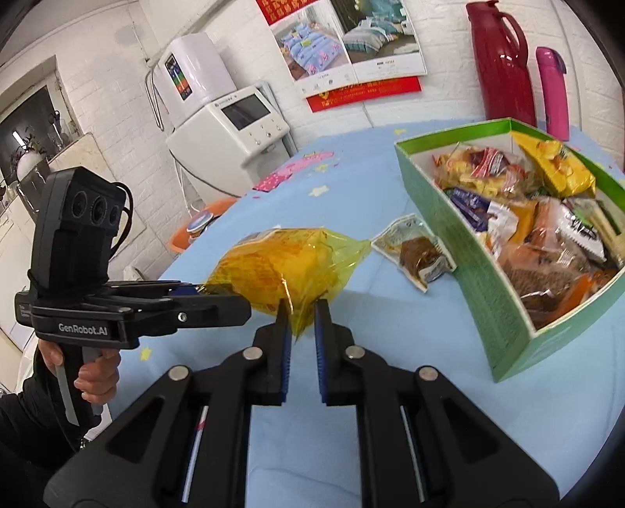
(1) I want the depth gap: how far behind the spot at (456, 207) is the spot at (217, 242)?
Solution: 28.4 cm
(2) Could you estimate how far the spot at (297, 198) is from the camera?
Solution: 42.9 cm
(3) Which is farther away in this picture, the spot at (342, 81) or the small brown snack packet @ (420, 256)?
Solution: the spot at (342, 81)
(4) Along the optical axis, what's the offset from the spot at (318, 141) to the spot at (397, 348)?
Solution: -57.6 cm
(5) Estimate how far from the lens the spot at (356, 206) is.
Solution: 32.8 cm
